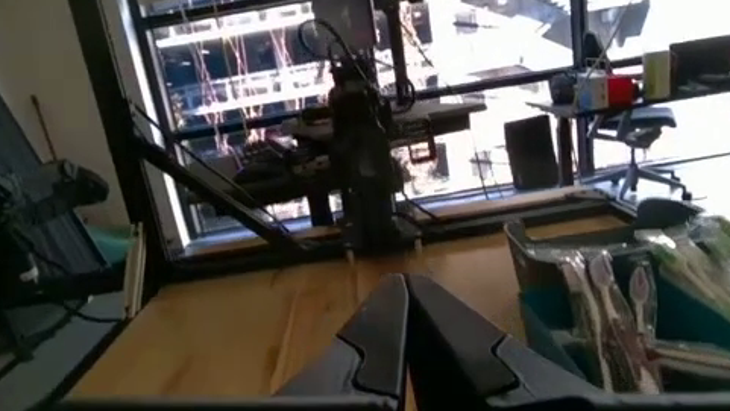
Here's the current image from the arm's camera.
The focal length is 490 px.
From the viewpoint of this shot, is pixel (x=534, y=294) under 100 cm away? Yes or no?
Yes.
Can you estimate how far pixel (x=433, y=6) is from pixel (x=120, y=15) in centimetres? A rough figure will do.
218
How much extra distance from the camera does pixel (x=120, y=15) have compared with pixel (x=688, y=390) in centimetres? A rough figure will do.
301
